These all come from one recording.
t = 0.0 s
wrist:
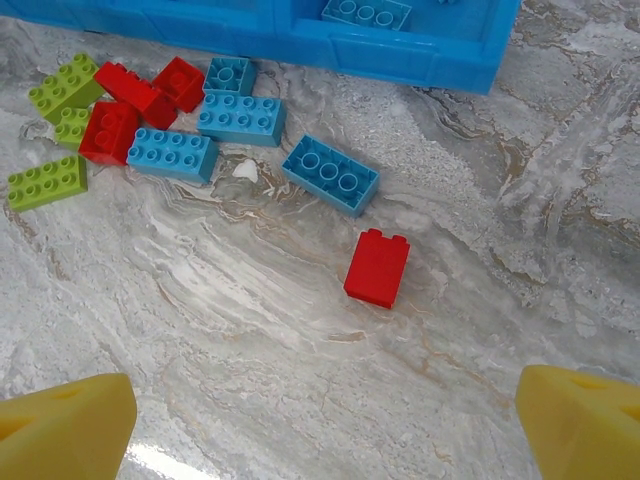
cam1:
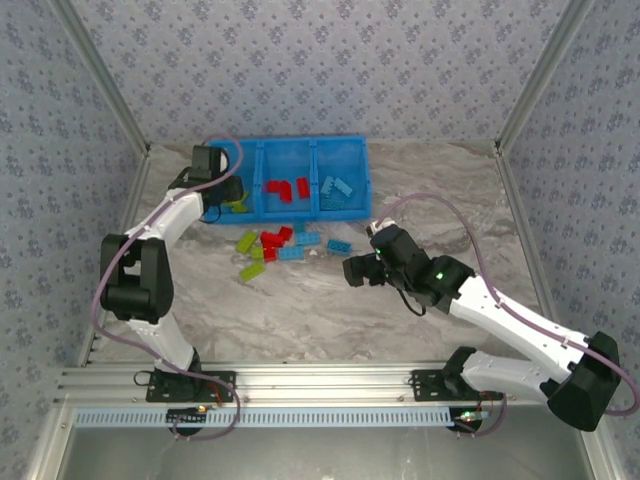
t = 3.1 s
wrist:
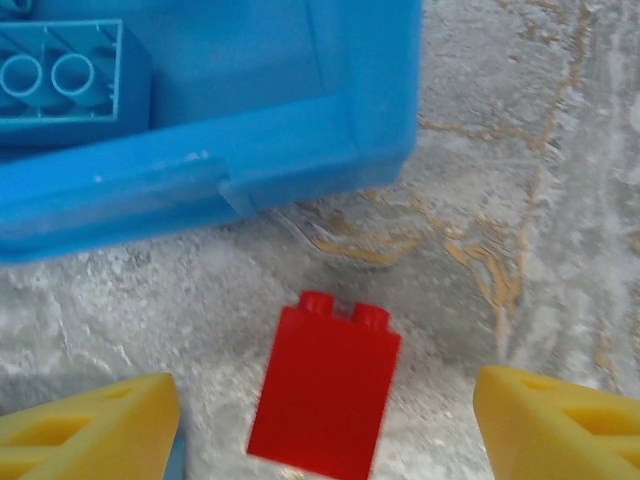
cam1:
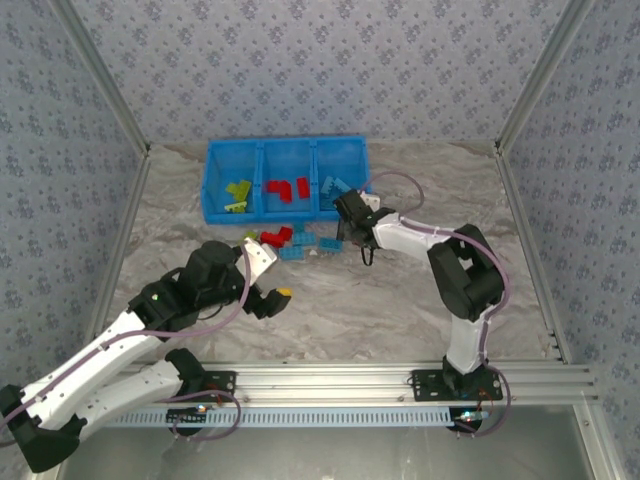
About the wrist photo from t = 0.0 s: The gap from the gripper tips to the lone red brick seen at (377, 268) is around 15.1 cm.
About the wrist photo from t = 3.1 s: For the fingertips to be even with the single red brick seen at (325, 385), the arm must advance 0.6 cm.
